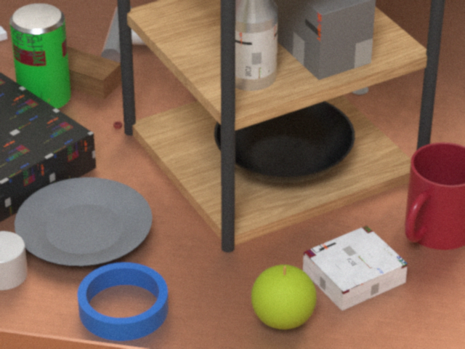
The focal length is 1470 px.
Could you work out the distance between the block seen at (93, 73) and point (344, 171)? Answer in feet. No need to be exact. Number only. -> 1
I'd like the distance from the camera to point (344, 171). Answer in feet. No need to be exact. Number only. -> 6
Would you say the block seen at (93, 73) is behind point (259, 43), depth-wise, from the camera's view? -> Yes
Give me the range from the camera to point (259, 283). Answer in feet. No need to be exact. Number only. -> 5
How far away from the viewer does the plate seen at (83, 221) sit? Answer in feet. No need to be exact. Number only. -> 5
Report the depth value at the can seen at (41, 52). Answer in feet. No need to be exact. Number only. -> 6
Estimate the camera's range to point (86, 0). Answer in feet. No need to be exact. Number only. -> 7
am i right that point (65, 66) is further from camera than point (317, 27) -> Yes
